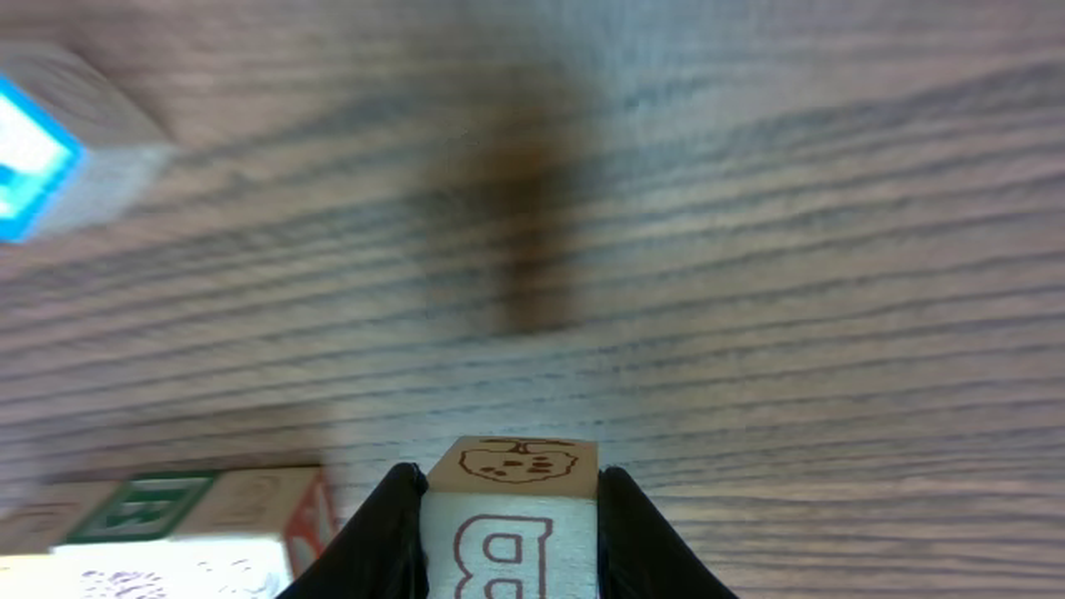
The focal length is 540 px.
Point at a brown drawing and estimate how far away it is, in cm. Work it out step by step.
Pixel: (520, 465)
Opposite edges: (460, 460), (578, 460)
Apparent size = 578 - 460 = 118 px
Real size ≈ 2.3 cm
Distance = focal length × real size / apparent size = 540 × 2.3 / 118 = 10.5 cm
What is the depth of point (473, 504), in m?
0.092
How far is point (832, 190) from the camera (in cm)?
13.8
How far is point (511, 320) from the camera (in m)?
0.149
